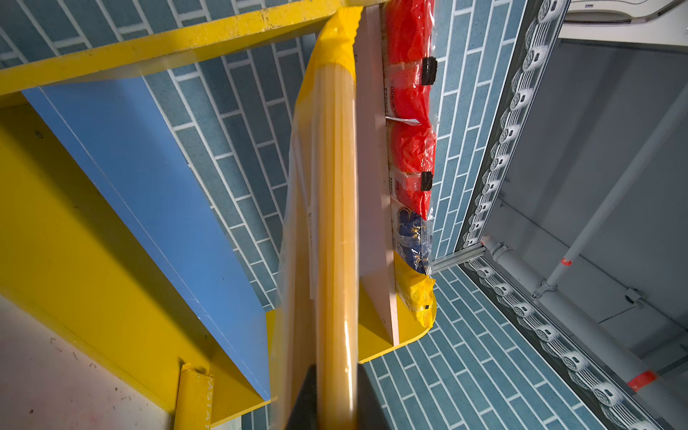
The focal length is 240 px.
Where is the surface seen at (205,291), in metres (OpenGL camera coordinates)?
(-0.176, -0.071, -0.329)

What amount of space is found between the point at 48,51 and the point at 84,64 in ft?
0.924

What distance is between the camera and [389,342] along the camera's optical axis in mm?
495

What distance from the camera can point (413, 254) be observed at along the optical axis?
0.987ft

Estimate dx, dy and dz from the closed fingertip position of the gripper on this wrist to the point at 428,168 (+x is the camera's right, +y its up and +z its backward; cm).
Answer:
(9.3, 11.2, -14.4)

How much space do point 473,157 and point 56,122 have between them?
0.770m

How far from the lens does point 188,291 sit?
0.951ft

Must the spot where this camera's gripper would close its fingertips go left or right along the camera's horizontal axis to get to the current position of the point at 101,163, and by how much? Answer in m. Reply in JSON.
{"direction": "left", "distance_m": 0.201}

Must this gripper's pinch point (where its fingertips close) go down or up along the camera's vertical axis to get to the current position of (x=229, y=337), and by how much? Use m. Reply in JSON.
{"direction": "down", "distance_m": 0.091}

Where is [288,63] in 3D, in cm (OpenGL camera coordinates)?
(-7.8, 27.2, -40.8)

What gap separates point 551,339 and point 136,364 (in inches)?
39.15

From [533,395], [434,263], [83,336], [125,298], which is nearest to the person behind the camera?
[83,336]

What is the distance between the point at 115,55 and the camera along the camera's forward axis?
173 mm

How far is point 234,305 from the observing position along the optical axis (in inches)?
16.52

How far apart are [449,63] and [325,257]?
0.575 metres

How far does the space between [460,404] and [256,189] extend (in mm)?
727

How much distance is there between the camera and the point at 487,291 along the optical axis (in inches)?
33.06

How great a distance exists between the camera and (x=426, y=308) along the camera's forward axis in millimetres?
343

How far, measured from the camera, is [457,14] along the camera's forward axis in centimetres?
43.2

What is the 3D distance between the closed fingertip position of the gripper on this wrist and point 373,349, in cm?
43.7

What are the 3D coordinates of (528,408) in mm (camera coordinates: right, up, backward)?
(490, -407, -607)

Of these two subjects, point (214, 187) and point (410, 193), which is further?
point (214, 187)

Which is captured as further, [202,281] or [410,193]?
[202,281]

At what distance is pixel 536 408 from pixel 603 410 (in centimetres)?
14.7

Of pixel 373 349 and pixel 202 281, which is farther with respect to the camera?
pixel 373 349

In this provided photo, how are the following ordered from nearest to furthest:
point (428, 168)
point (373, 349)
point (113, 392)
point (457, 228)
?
1. point (428, 168)
2. point (113, 392)
3. point (373, 349)
4. point (457, 228)

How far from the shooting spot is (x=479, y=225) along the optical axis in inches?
35.16
